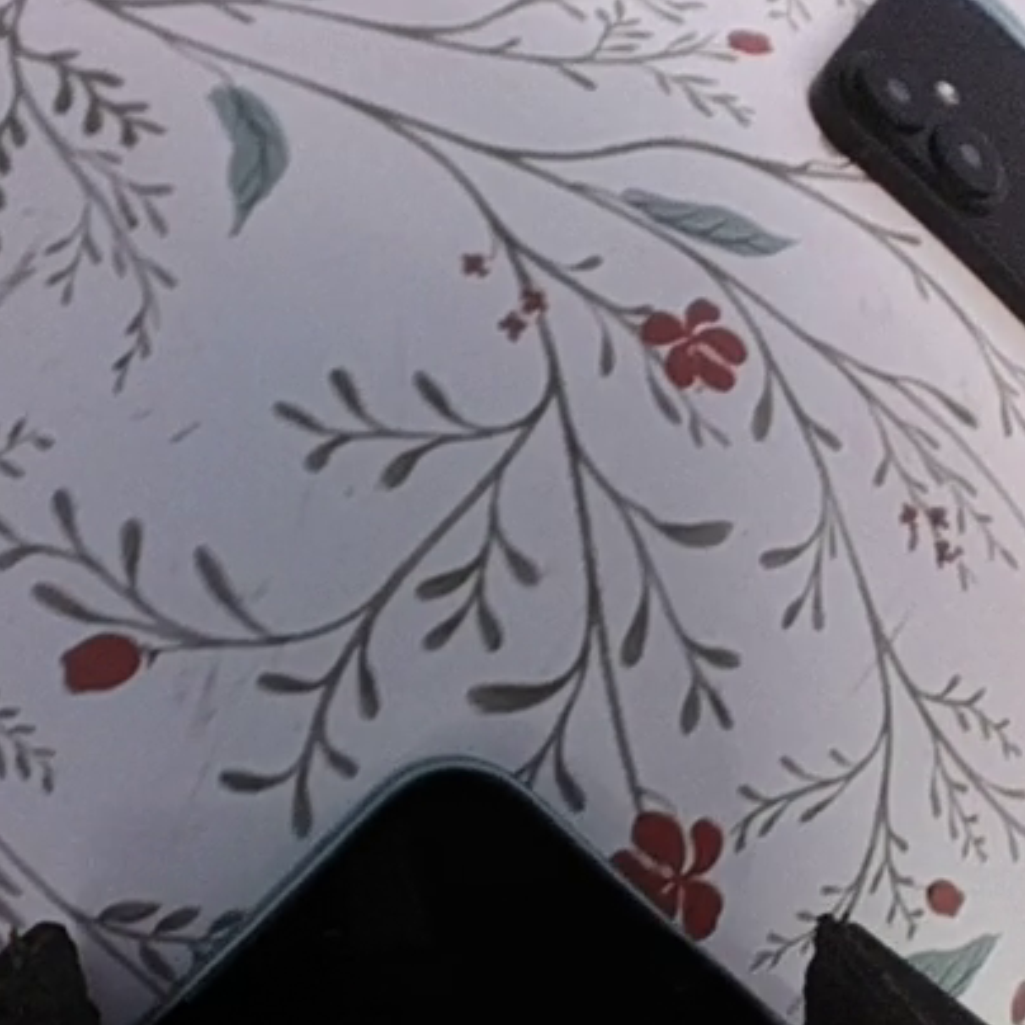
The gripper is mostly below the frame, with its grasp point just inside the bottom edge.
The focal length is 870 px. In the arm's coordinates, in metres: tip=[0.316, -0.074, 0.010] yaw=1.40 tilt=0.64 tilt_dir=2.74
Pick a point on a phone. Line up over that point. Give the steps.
Phone: pixel (452, 952)
Spot straight below the gripper: (441, 975)
Offset right in the image ≈ 0.002 m
Offset up in the image ≈ 0.002 m
Image right, in the arm's axes = (cos(yaw), sin(yaw)) = (cos(1.40), sin(1.40)) = (0.170, 0.985)
Image up, in the arm's axes = (-sin(yaw), cos(yaw)) = (-0.985, 0.170)
Move = offset right × image right + offset up × image up = 0.002 × (0.170, 0.985) + 0.002 × (-0.985, 0.170) = (-0.002, 0.002) m
New position = tip + move = (0.316, -0.074) + (-0.002, 0.002) = (0.314, -0.072) m
Length of the move = √((-0.002)² + 0.002²) = 0.003 m
Lined up before the move (within 0.02 m)? 0.003 < 0.02, so yes
